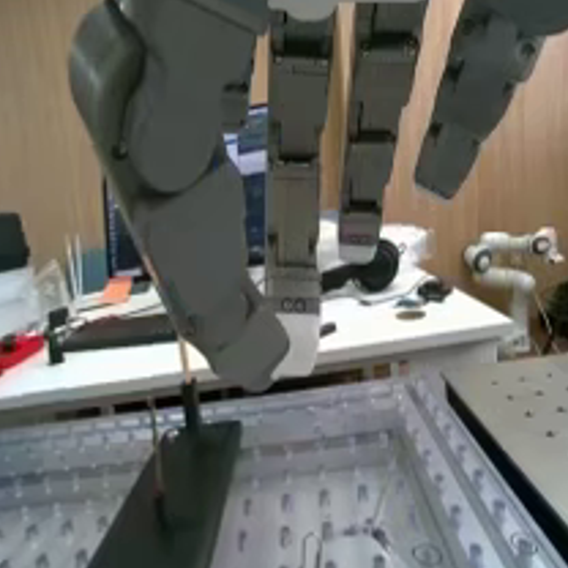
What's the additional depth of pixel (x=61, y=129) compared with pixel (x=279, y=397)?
7.7 feet
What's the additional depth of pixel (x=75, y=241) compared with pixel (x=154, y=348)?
6.4 feet
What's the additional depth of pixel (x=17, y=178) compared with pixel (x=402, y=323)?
6.7 feet
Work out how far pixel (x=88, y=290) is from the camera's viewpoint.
8.0 feet
